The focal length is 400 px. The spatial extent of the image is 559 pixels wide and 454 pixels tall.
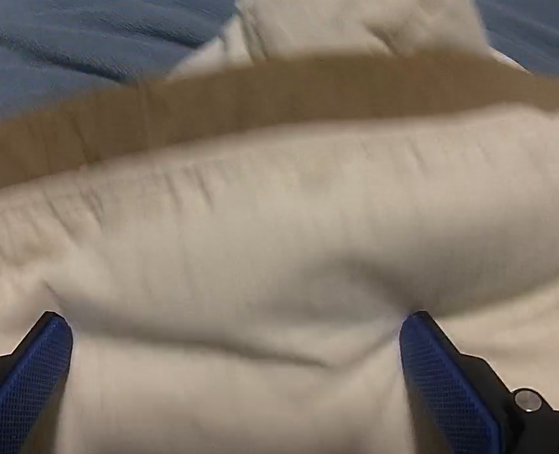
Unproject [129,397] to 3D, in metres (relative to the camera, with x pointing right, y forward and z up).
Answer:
(-0.041, 0.100, -0.049)

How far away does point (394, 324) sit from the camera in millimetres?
114

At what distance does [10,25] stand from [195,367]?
37.2cm

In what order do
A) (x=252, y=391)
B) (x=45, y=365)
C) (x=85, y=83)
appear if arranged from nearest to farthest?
(x=45, y=365), (x=252, y=391), (x=85, y=83)

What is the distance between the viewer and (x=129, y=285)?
105mm

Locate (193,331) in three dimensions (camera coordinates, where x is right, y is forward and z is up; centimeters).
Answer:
(-2.3, 10.7, -2.9)

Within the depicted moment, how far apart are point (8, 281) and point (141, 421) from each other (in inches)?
2.38

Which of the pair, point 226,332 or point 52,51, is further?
point 52,51

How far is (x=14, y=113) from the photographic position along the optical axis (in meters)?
0.23

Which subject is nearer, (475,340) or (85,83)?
(475,340)

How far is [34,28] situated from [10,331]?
0.30 meters

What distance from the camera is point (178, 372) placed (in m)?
0.11

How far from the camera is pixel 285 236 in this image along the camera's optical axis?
0.10m

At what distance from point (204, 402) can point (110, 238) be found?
5.3 cm

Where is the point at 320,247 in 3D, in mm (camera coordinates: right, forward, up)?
(11, 105, -5)

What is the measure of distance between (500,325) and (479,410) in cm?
5.9

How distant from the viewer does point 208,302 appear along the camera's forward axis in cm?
10.5

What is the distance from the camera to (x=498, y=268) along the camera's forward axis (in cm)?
11.3

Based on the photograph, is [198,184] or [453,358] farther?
[198,184]

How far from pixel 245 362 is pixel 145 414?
32 millimetres

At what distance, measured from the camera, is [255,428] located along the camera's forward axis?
10.0 cm

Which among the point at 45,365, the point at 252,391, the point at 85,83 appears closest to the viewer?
the point at 45,365

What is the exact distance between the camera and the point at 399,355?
112 millimetres
